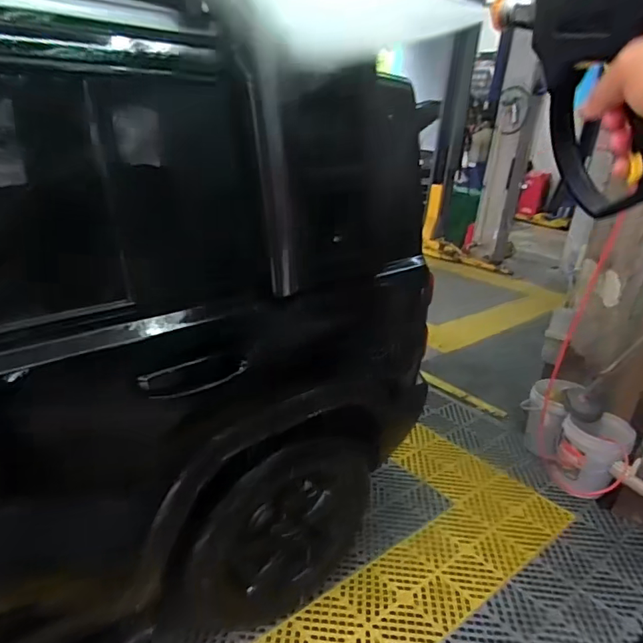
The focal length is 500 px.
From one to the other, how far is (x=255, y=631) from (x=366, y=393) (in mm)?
949

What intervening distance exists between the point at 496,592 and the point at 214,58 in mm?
2082

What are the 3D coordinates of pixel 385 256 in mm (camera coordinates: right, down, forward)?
(205, -193, 1644)

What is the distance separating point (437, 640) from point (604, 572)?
963 mm

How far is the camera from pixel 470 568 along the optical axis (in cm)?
203.9

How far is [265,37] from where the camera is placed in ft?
3.717

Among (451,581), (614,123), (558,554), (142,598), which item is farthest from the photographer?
(558,554)

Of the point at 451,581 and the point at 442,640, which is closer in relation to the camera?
the point at 442,640

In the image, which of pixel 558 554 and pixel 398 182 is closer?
pixel 398 182

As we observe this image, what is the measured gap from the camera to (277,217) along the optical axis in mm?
1309

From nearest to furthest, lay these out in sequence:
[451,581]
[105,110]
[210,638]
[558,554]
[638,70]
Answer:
1. [638,70]
2. [105,110]
3. [210,638]
4. [451,581]
5. [558,554]

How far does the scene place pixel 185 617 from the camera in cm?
156.5

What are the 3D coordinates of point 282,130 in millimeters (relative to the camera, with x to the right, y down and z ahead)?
(-91, -432, 1242)

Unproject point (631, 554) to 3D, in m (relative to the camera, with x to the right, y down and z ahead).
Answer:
(1.463, 1.106, 2.213)

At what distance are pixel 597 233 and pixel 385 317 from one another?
1.436m

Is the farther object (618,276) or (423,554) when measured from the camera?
(618,276)

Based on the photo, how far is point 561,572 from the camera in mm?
2043

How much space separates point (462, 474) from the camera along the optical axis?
2.621 m

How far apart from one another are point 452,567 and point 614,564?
80.9 centimetres

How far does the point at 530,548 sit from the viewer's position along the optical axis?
7.062 feet

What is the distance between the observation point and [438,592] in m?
1.886

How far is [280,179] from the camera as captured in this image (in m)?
1.282

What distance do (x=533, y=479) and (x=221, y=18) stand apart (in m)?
2.457
